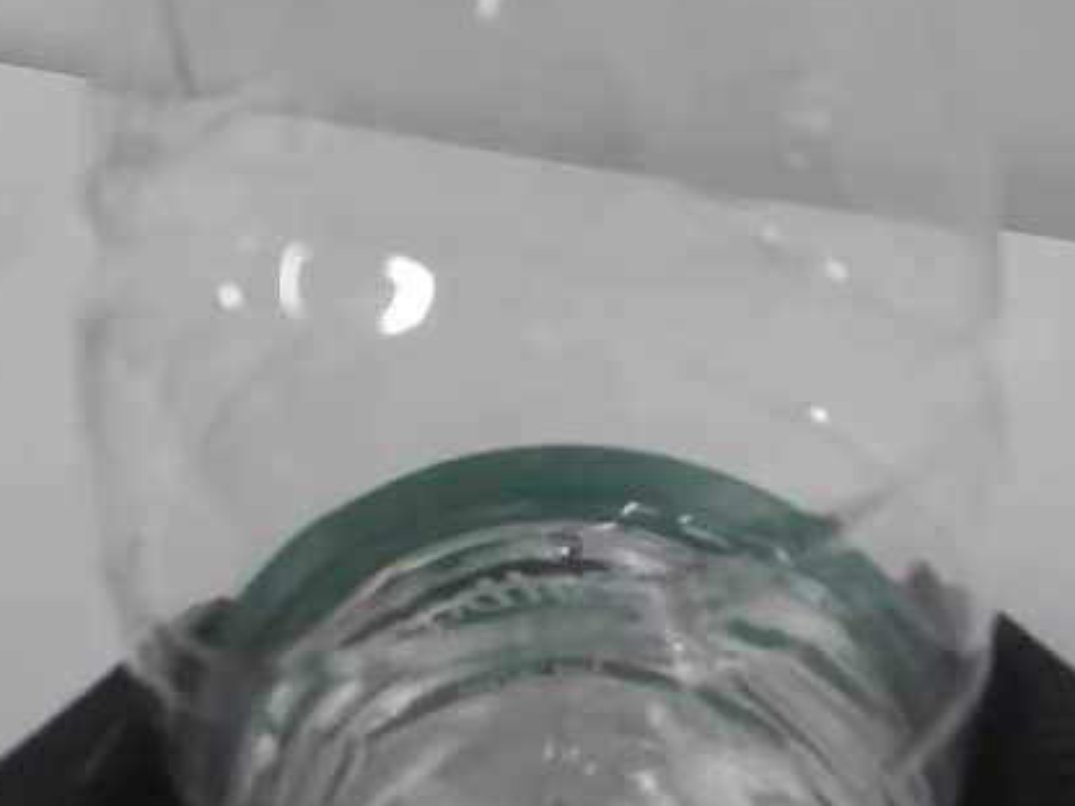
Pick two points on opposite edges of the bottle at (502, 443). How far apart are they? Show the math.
True size ≈ 19.2 cm
Edges: (94, 443), (995, 443)
Size in pixels = 995 - 94 = 901 px
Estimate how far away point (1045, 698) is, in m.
0.095
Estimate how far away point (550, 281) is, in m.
0.320
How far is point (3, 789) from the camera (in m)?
0.084
